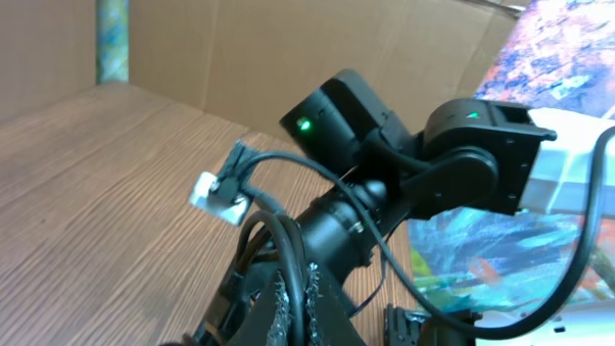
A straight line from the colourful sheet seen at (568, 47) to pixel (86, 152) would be 37.6 inches long.
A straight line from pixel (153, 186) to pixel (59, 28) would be 15.1 inches long.
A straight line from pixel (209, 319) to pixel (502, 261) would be 38.3 inches long.
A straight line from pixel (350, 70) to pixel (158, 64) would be 28.2 inches long.
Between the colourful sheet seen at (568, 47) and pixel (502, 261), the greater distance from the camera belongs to pixel (502, 261).
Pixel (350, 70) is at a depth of 10.5 inches.
